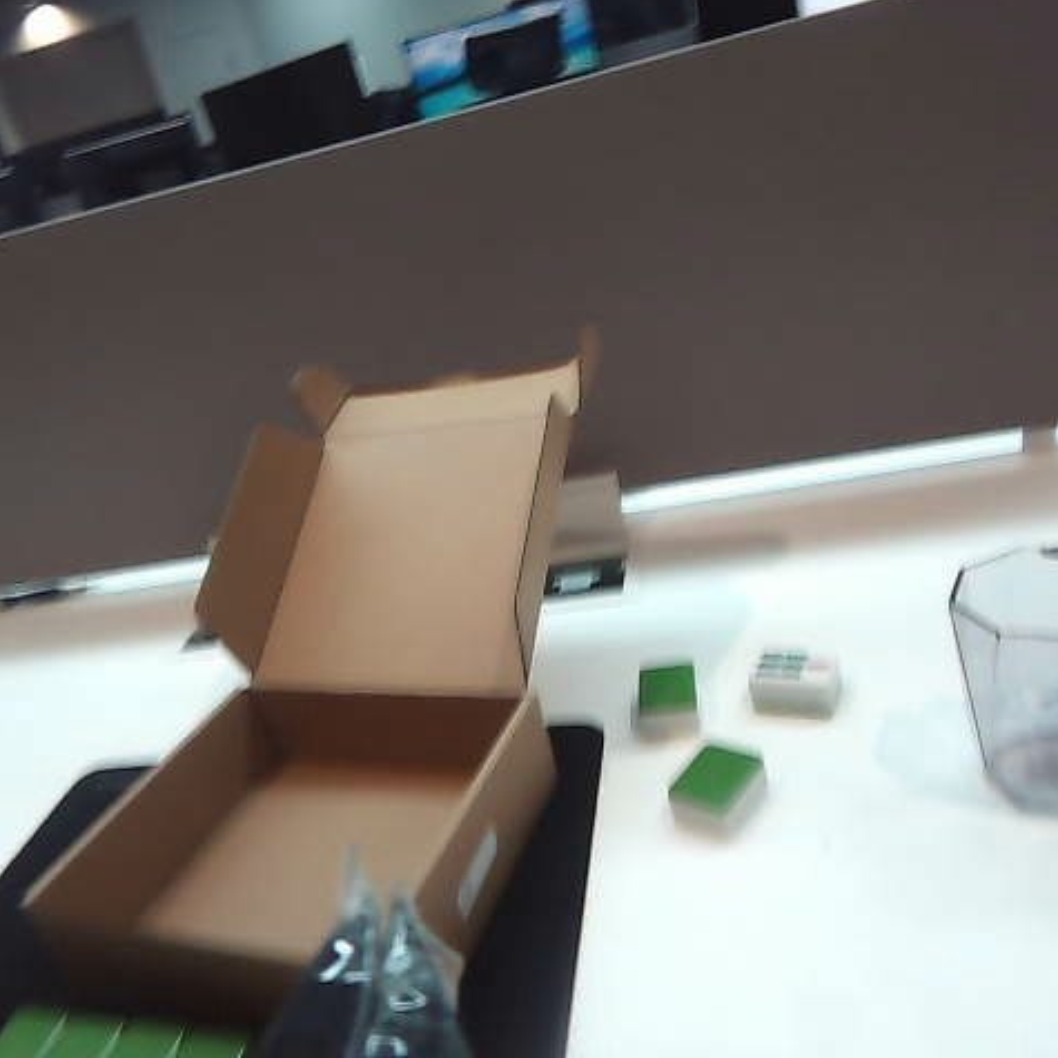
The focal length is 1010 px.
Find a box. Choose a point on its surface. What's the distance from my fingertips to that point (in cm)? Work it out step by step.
Where the fingertips would meet: pixel (379, 914), depth ≈ 9.6 cm
Box: pixel (148, 878), depth ≈ 55.5 cm
Ahead = object depth − fingertip depth = 55.5 − 9.6 = 45.9 cm
Right of the fingertips ≈ -16.9 cm
Down from the fingertips ≈ 15.8 cm
Total distance = √(ahead² + right² + down²) = √(45.9² + (-16.9)² + 15.8²) = 51.4 cm
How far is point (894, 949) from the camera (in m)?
0.415
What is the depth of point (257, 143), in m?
2.547
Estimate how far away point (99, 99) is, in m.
4.440
